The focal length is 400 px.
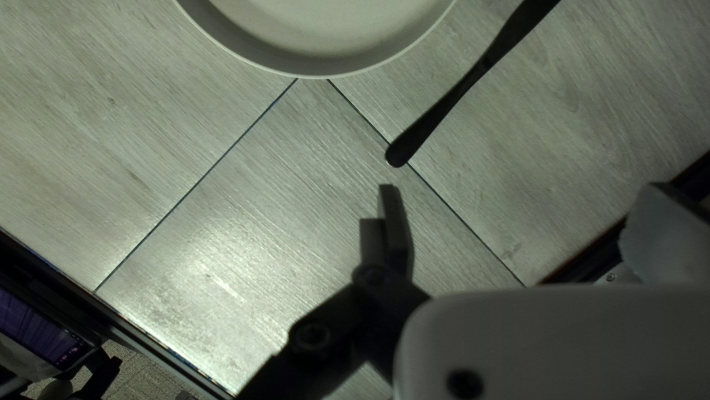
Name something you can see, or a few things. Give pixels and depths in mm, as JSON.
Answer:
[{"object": "screen", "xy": [36, 322], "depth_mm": 386}]

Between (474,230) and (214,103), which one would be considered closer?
(214,103)

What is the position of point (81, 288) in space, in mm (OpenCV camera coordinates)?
(-262, 89, 388)

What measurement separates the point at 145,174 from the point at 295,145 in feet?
0.444

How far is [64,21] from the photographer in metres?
0.311

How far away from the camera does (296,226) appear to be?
37.4cm

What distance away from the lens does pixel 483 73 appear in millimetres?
335

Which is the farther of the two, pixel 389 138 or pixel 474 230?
pixel 474 230

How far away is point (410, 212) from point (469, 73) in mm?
132

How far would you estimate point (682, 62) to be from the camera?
33.8cm

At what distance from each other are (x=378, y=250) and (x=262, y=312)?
312 millimetres

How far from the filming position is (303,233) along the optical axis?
0.377 metres

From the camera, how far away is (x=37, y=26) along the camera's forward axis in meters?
0.312

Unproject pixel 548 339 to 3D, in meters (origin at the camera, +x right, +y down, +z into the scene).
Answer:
(0.036, 0.026, 0.073)

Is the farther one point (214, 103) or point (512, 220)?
point (512, 220)

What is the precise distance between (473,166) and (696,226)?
24.3 centimetres

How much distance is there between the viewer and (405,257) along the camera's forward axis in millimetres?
113

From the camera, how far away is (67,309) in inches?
15.25
